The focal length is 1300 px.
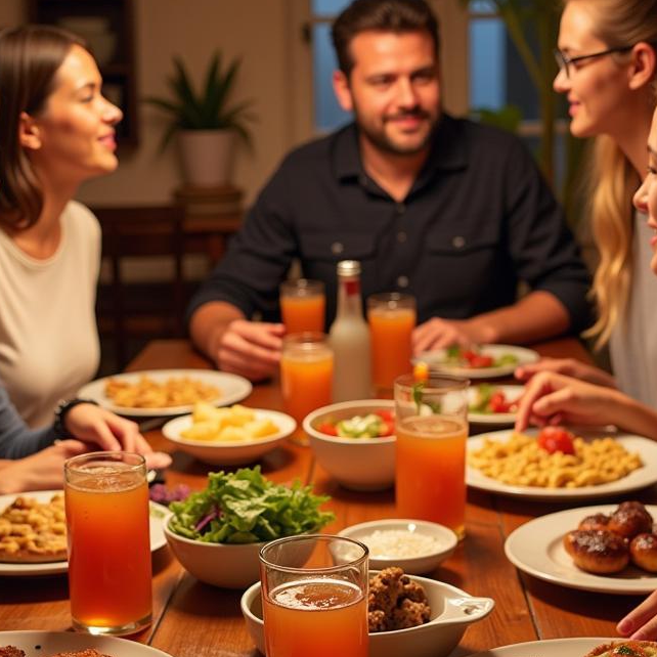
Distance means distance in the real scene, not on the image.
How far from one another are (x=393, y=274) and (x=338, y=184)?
30cm

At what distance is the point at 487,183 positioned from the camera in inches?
137

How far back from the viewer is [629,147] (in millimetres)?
2587

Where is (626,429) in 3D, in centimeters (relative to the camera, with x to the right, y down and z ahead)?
(48, 16, 210)

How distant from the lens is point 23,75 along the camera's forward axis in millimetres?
2732

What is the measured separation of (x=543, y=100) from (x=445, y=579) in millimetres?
3536

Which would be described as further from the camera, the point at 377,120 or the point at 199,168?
the point at 199,168

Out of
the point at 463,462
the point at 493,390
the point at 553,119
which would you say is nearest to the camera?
the point at 463,462

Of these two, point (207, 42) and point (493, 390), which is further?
point (207, 42)

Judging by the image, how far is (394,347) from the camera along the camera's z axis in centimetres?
255

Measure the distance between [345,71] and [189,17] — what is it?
105 inches

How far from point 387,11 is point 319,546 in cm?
209

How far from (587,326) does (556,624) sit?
2.02m

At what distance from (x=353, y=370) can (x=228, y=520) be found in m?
0.93

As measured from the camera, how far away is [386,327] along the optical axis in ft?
8.31

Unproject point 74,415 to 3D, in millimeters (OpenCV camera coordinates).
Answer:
(-410, 141, 2102)

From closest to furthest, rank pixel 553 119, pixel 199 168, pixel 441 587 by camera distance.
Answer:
pixel 441 587, pixel 553 119, pixel 199 168

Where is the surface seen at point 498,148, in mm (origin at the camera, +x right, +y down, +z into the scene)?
(463, -487, 3533)

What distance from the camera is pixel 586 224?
578 cm

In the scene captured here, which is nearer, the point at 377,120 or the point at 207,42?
the point at 377,120

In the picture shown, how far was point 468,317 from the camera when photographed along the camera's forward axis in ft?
11.3

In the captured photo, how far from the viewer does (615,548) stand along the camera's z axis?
1508mm

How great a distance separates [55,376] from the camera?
2848 mm
